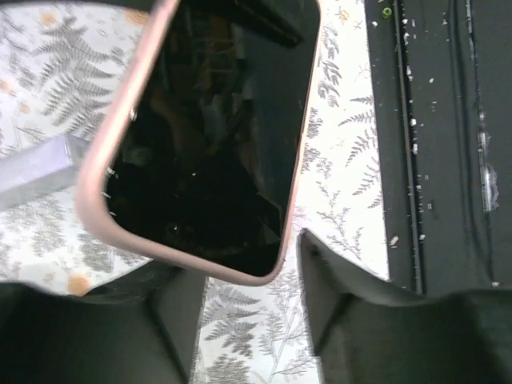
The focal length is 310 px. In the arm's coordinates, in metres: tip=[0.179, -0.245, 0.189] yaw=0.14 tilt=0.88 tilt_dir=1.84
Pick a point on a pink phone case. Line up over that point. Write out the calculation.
Pink phone case: at (96, 156)
Spot straight below the gripper: (253, 235)
Gap right in the picture ≈ -0.020 m
Gap up in the picture ≈ 0.027 m
Picture right, in the arm's axes = (cos(yaw), sin(yaw)) = (cos(0.14), sin(0.14)) = (0.990, 0.140)
Picture up, in the arm's axes = (-sin(yaw), cos(yaw)) = (-0.140, 0.990)
Move = gap right · picture right + gap up · picture up = -0.020 · (0.990, 0.140) + 0.027 · (-0.140, 0.990) = (-0.024, 0.024) m
Goal = tip + move = (0.179, -0.245) + (-0.024, 0.024) = (0.155, -0.221) m
Length of the move = √((-0.024)² + 0.024²) = 0.034 m
Lined up before the move (within 0.02 m)? 0.034 ≥ 0.02, so no
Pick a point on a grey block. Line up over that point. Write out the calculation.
Grey block: at (36, 171)
Spot straight below the gripper: (253, 235)
Gap right in the picture ≈ -0.248 m
Gap up in the picture ≈ 0.042 m
Picture right, in the arm's axes = (cos(yaw), sin(yaw)) = (cos(0.14), sin(0.14)) = (0.990, 0.140)
Picture up, in the arm's axes = (-sin(yaw), cos(yaw)) = (-0.140, 0.990)
Move = gap right · picture right + gap up · picture up = -0.248 · (0.990, 0.140) + 0.042 · (-0.140, 0.990) = (-0.251, 0.007) m
Goal = tip + move = (0.179, -0.245) + (-0.251, 0.007) = (-0.072, -0.238) m
Length of the move = √((-0.251)² + 0.007²) = 0.251 m
Lined up before the move (within 0.02 m)? 0.251 ≥ 0.02, so no
